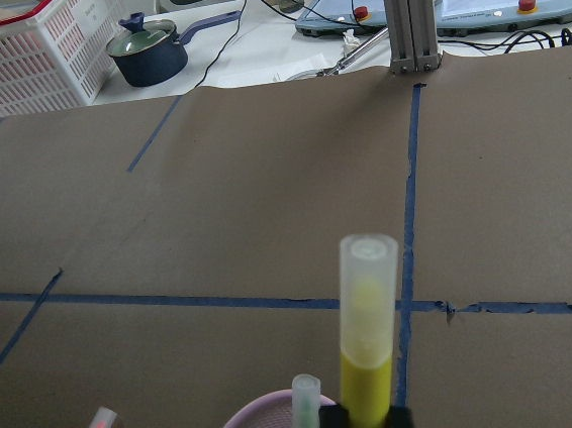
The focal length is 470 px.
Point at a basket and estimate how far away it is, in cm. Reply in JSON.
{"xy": [45, 56], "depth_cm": 96.5}
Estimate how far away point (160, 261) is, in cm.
51.5
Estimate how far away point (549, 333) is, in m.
0.35
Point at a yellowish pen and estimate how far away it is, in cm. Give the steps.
Location: (366, 348)
Edge pixels: (340, 331), (394, 331)
Size in pixels = 394 - 340 = 54 px
Real size ~ 1.7 cm
Distance = focal length * real size / size in pixels = 470 * 1.7 / 54 = 14.8 cm
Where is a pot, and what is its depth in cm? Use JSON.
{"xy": [150, 54], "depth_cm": 103.6}
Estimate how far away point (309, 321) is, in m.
0.41
